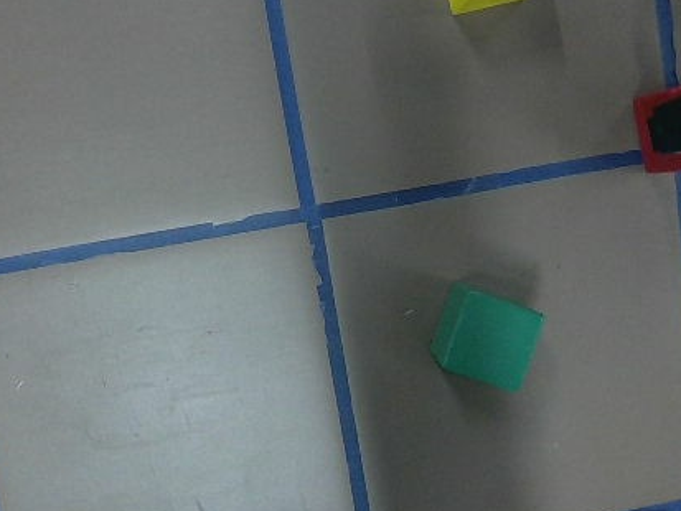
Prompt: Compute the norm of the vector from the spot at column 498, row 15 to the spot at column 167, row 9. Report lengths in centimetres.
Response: 20.7

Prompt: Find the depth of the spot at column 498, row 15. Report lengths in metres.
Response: 0.480

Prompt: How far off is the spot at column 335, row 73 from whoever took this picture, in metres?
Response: 0.479

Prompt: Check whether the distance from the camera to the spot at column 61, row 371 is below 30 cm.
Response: no

